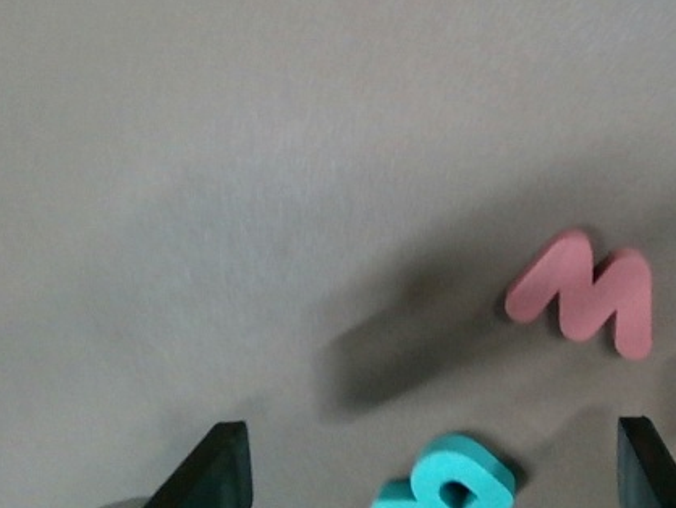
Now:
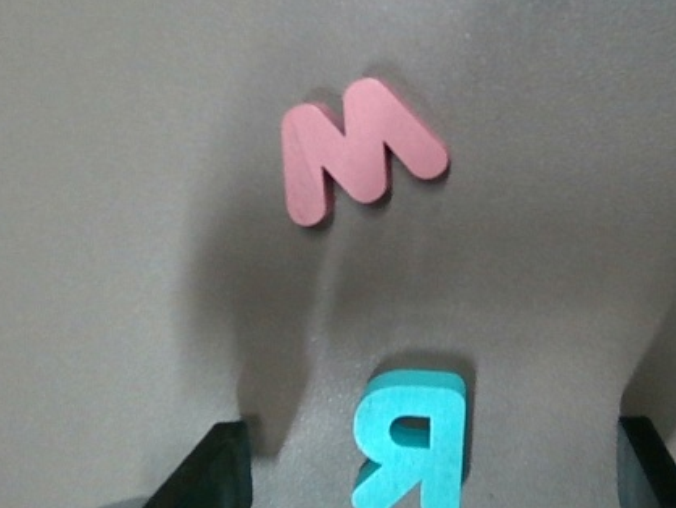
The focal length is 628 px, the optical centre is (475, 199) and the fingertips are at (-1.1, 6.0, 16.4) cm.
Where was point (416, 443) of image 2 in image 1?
[450, 501]
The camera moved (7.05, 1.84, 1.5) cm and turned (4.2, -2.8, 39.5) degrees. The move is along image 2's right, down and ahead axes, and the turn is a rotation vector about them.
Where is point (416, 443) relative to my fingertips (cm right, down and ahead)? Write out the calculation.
Match in image 1: (450, 501)
Lens distortion: small
Corrected for the turn = (450, 501) rotated by (-4.2, 2.8, -39.5) degrees = (700, 492)
Disparity in x = 700 - 416 = 284 px
Pixels from centre = 700 - 475 = 225 px
Depth = (focal length * move right - pixels from centre * move ahead) / disparity = (628 * 7.05 - 225 * 1.5) / 284 = (4427.4 - 337.5) / 284 = 4089.9 / 284 = 14.4 cm
Right of the camera = (x - centre x) * depth / focal length = (416 - 475) * 14.4 / 628 = -1.4 cm
Down from the camera = (y - centre y) * depth / focal length = (443 - 199) * 14.4 / 628 = 5.6 cm
From the fingertips = (right, down, depth) - fingertips = (-1.4, 5.6, 14.4) - (-1.1, 6.0, 16.4) = (-0.3, -0.4, -2.0) cm
Between the fingers? yes
